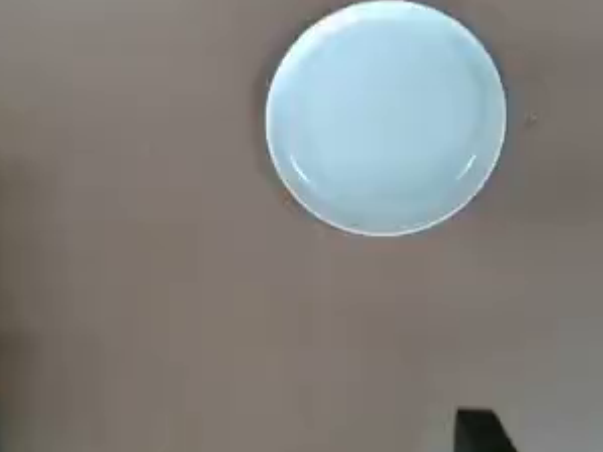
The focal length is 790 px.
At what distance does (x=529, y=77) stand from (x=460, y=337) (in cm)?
22.6

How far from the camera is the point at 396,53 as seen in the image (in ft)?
1.959

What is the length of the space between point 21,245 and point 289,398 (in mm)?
268

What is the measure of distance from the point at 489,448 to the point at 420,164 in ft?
1.676

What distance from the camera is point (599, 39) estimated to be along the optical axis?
0.604 m

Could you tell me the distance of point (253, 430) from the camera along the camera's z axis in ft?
2.337

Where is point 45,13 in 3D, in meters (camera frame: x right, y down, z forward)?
(-0.203, -0.168, 0.600)

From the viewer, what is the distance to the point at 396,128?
61.6 centimetres

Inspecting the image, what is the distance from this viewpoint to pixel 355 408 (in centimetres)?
70.4

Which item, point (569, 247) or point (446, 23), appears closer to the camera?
point (446, 23)

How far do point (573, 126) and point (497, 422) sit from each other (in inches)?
20.99

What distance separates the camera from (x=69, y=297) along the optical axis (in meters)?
0.674

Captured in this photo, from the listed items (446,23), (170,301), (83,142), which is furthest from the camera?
(170,301)

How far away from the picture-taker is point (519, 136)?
0.627 meters

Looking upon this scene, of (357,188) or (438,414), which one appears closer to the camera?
(357,188)

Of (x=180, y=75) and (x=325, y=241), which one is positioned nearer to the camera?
(x=180, y=75)

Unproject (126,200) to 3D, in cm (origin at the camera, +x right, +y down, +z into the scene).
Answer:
(-14.6, -2.2, 64.7)

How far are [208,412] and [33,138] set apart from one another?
284 millimetres

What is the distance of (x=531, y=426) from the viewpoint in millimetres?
708

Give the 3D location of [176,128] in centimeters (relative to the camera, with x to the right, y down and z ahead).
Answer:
(-10.2, -8.0, 62.8)

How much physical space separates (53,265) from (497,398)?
400 mm

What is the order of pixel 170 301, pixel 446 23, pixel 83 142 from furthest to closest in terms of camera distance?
pixel 170 301, pixel 83 142, pixel 446 23

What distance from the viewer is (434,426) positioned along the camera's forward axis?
709 millimetres
